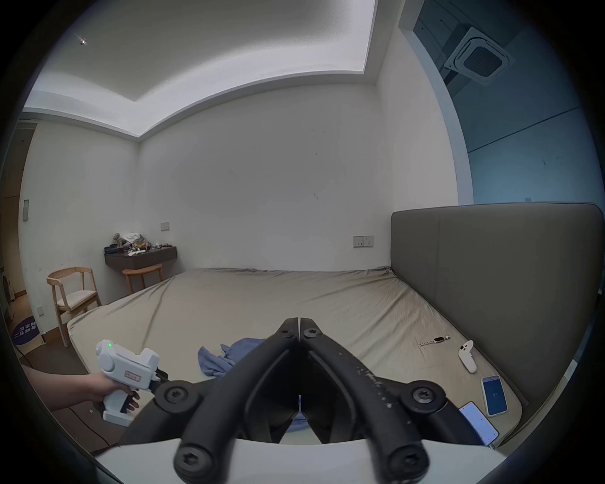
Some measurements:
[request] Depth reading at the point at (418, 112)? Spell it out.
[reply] twenty-nine inches
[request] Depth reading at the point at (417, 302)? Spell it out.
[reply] thirty-two inches
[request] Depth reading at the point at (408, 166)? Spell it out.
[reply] forty-two inches
